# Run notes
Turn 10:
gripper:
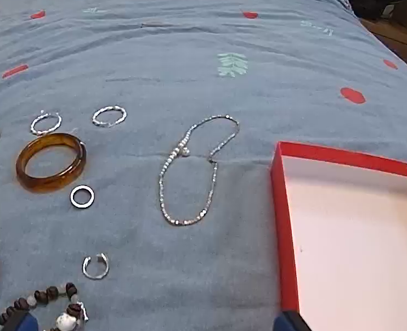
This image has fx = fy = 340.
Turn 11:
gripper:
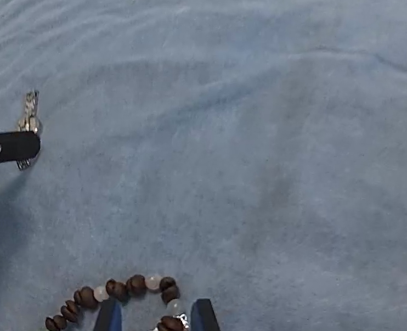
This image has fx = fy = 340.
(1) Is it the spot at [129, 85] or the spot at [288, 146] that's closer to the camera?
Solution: The spot at [288, 146].
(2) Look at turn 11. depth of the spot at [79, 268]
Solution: 156 millimetres.
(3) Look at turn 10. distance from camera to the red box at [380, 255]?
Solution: 270 millimetres.
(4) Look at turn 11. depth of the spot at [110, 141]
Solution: 191 millimetres.
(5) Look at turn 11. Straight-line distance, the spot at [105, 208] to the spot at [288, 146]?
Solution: 98 millimetres.
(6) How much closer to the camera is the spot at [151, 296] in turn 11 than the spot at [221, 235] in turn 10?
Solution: 124 millimetres.
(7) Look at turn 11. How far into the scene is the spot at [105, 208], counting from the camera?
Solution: 169 millimetres.
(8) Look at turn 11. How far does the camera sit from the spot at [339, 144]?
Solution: 156 millimetres.
